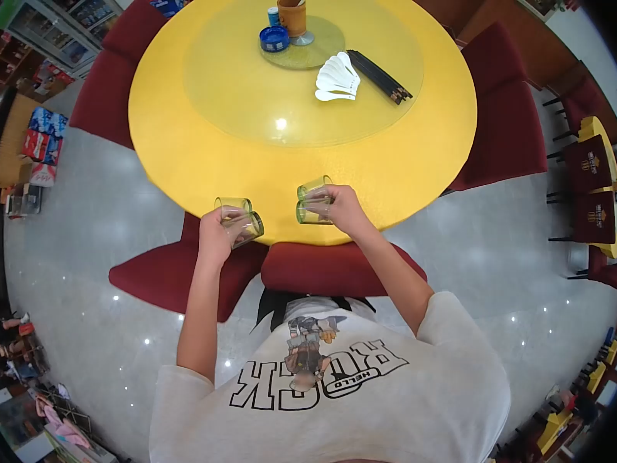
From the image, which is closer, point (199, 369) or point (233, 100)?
point (199, 369)

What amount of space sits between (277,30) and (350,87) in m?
0.357

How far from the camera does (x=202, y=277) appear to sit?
365 mm

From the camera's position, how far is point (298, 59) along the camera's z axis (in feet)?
2.274

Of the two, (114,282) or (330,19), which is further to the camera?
(330,19)

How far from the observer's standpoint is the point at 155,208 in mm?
1549

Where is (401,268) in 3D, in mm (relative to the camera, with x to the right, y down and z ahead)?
(164, 64, 392)

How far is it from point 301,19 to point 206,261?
2.863 ft

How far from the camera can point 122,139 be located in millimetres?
750

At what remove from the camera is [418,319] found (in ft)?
1.287

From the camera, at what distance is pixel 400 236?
61.16 inches

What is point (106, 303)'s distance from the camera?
1.522 m

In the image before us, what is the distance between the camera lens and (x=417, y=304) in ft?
1.257

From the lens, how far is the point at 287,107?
703mm

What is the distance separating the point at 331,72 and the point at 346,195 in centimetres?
52.1

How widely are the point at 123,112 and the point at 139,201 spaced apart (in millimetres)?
1031

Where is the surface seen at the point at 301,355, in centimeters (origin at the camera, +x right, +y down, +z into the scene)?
(-0.8, 18.9, 32.8)

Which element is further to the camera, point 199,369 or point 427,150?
point 427,150

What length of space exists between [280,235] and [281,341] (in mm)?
353

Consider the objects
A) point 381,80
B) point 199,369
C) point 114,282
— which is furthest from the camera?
point 381,80

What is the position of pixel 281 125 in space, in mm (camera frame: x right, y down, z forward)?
(-81, -338, 700)

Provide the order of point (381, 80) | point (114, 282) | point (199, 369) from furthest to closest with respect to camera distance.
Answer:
point (381, 80)
point (114, 282)
point (199, 369)

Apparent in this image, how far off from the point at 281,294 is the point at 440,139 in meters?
0.728
